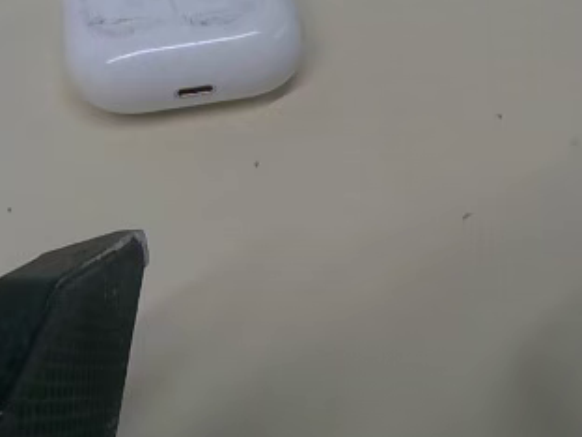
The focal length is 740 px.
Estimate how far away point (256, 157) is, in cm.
15.7
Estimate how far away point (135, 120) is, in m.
0.162
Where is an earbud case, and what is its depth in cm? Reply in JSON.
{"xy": [183, 23], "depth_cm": 15.6}
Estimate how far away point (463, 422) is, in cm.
12.3
